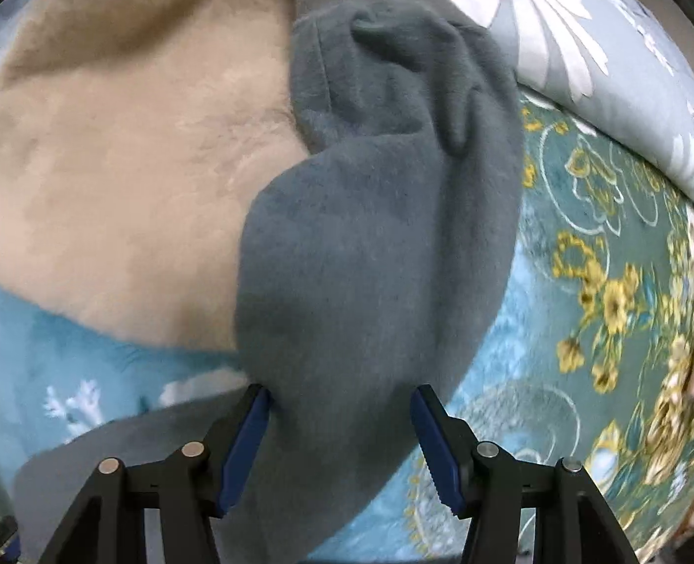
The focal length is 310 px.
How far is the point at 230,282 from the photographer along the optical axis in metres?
0.133

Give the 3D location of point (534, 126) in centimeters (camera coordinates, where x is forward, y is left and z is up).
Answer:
(17.7, -14.2, 12.1)

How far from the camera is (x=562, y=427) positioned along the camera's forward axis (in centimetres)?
15.3

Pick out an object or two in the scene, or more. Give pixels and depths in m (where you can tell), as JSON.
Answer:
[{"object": "beige fleece garment", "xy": [124, 175], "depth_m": 0.120}, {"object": "grey garment", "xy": [371, 239], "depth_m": 0.131}, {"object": "grey-blue flowered duvet", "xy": [603, 46]}]

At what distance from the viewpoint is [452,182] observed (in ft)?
0.463

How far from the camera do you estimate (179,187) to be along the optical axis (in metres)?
0.126

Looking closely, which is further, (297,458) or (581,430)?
(581,430)

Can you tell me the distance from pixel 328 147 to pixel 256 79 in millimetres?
55

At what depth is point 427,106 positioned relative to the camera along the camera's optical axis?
0.460 ft

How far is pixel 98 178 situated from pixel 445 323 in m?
0.195

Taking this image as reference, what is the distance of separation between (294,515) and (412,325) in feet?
0.371

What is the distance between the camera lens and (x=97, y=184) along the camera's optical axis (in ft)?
0.384

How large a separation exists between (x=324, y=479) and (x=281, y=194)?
132mm

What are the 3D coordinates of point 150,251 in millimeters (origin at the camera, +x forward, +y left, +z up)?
(126, 95, 17)

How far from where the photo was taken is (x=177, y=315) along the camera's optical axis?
0.133 metres

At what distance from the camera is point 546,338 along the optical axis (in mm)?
153
